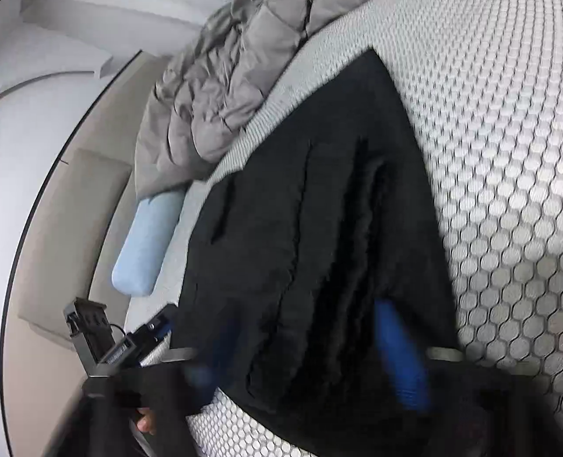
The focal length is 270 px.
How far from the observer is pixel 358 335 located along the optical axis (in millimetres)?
118

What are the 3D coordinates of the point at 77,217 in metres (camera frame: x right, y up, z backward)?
(-1.073, 0.058, -1.112)

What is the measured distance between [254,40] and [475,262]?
60.4 centimetres

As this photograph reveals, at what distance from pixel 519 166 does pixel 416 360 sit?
9.6cm

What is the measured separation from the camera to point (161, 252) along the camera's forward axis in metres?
0.84

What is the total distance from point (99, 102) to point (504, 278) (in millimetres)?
2070

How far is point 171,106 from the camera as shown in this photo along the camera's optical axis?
812 millimetres

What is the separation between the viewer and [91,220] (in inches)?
45.00

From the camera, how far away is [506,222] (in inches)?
3.28

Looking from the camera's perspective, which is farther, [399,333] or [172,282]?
[172,282]

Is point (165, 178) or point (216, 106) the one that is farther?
point (165, 178)

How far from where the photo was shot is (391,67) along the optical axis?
0.639 ft

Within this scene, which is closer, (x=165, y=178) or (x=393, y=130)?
(x=393, y=130)

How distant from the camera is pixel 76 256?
1.04 m

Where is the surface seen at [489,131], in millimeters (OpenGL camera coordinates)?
(105, 51, -101)

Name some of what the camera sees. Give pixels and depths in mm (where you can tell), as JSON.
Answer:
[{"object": "beige headboard", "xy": [69, 213]}, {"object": "pants", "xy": [306, 213]}, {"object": "light blue pillow", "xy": [148, 235], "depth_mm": 846}]

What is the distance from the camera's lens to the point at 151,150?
2.790ft

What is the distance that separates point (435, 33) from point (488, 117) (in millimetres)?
123
